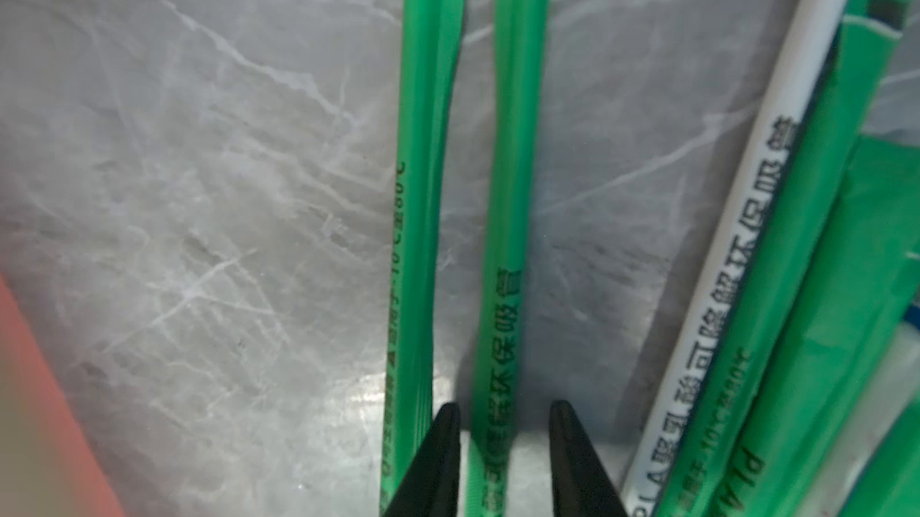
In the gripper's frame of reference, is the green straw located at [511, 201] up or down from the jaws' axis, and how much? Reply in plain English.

The gripper's vertical error to the green straw located at [511, 201], expressed in its own frame, is 5.1 cm up.

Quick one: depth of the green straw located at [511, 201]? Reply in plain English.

In this image, the depth of the green straw located at [511, 201] is roughly 8.5 cm.

